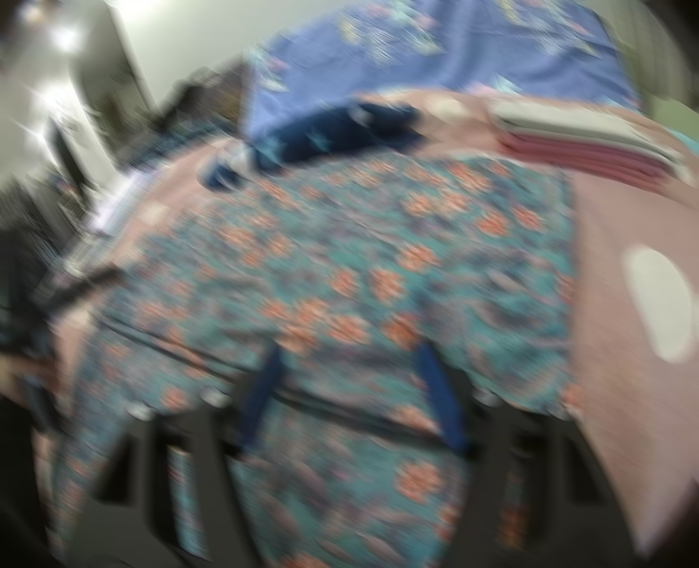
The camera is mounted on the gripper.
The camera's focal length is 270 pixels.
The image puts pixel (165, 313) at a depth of 18 centimetres.
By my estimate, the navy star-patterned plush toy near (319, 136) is 29 centimetres from the camera.
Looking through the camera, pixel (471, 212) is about 14 centimetres away.
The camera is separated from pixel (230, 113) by 92 centimetres.
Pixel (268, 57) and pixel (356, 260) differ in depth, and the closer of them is pixel (356, 260).
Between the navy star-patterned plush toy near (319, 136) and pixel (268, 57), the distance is 92 centimetres.
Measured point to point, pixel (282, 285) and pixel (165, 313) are 11 centimetres apart.
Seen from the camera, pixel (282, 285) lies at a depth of 16 centimetres.
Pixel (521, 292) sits 10 centimetres from the camera.
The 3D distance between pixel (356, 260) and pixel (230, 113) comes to 116 centimetres.
